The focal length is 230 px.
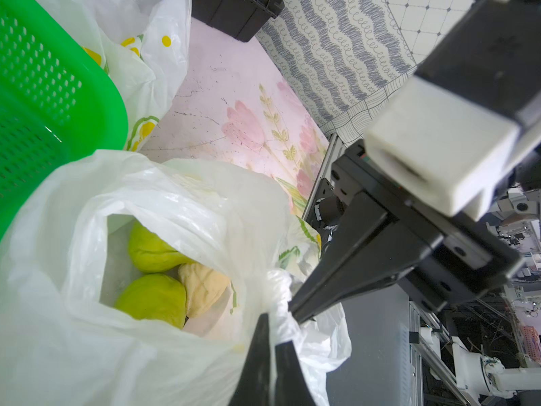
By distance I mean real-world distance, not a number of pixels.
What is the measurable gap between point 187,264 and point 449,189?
26.2 cm

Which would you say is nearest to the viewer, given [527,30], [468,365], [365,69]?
[527,30]

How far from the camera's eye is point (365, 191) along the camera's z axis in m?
0.136

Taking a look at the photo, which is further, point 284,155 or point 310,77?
point 310,77

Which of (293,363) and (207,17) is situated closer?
(293,363)

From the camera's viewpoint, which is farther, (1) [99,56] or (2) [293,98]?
(2) [293,98]

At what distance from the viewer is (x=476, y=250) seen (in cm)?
11.3

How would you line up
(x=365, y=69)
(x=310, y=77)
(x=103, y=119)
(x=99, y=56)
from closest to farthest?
1. (x=103, y=119)
2. (x=99, y=56)
3. (x=365, y=69)
4. (x=310, y=77)

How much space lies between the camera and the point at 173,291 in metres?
0.240

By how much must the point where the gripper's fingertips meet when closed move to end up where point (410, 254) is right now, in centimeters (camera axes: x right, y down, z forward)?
(7.0, -2.4, 1.9)

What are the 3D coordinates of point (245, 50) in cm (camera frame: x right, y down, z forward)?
(-5.9, -33.9, 53.3)

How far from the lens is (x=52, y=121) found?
24.5cm

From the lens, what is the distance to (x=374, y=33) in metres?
0.533

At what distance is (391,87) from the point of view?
1.945 ft

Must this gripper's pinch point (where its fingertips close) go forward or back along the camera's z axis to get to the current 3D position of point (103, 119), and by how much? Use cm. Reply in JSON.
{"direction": "forward", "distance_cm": 11.6}

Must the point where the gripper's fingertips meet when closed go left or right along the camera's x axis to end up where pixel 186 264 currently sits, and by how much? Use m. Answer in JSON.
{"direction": "left", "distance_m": 0.098}

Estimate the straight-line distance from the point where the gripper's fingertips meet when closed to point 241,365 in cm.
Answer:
4.2

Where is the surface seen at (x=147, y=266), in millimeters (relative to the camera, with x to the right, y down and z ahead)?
(-131, 63, 246)

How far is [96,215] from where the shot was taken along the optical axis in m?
0.103

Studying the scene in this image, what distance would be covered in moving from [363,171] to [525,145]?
8.1cm

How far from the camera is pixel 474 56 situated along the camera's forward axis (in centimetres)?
5.9

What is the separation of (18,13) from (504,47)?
317 millimetres

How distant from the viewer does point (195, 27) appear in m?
0.443

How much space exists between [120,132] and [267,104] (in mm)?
385

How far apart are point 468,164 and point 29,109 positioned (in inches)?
14.37

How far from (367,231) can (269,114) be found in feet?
1.505

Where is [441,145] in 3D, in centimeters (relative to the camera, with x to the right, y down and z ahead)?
(4.6, -1.4, 6.0)
